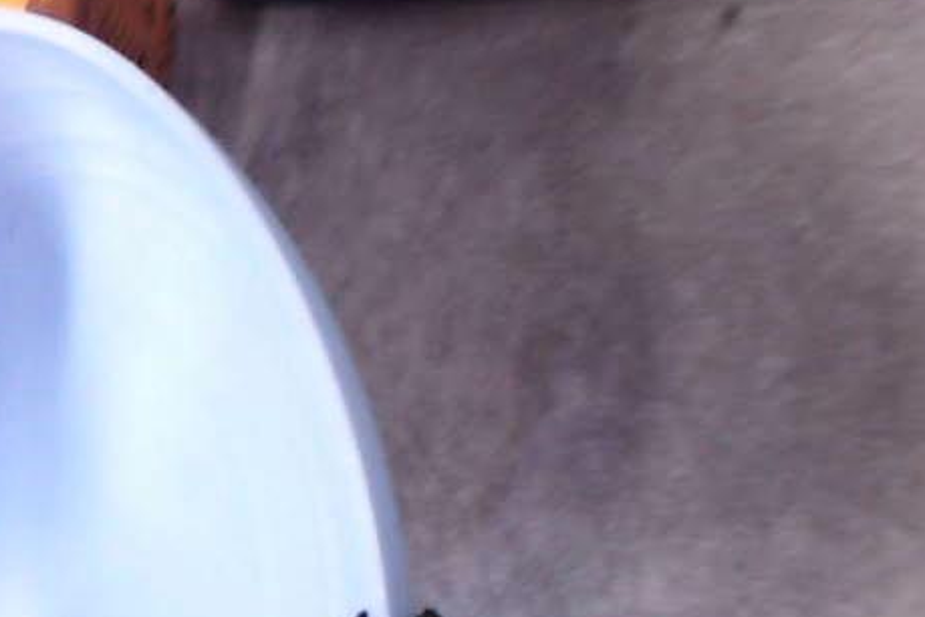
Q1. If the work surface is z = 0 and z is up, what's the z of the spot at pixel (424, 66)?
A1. Its height is 0mm.

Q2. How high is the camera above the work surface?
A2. The camera is at 193mm.

